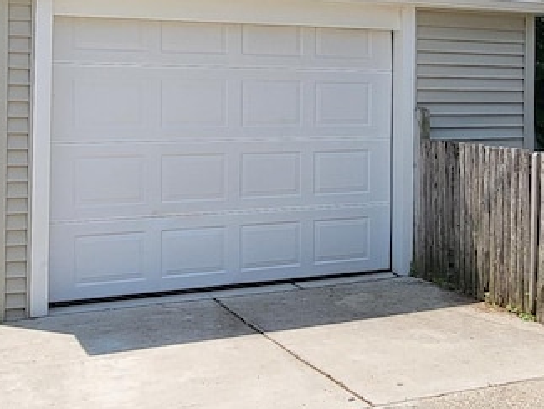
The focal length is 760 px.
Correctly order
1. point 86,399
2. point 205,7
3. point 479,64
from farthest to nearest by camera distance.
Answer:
point 479,64 > point 205,7 > point 86,399

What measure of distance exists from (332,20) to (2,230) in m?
3.04

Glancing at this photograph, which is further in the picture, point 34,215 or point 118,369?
point 34,215

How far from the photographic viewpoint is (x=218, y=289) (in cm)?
619

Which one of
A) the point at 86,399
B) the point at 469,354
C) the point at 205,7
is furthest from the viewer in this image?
the point at 205,7

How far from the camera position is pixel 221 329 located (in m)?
5.22

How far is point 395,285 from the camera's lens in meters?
6.38

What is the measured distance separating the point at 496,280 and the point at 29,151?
3542mm

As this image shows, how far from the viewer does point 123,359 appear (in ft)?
15.2

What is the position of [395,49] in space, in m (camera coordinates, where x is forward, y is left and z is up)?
(6.53, -1.08, 1.35)

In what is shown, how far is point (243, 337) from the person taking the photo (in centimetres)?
505

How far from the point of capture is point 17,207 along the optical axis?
535 centimetres

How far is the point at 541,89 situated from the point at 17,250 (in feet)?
36.1

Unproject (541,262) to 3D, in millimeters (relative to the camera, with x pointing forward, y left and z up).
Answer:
(5351, -1869, -394)

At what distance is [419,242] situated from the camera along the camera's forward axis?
21.8 ft

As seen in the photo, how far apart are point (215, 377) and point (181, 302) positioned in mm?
1560

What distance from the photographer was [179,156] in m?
5.93

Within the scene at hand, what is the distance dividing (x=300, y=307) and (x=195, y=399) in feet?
5.99

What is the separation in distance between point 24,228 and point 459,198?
333 centimetres

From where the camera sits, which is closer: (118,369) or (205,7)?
(118,369)

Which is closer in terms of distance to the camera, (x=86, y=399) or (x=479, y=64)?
(x=86, y=399)

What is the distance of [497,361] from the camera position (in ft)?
15.2

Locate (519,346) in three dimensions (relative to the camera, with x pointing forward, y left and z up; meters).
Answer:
(4.92, -1.56, -0.88)
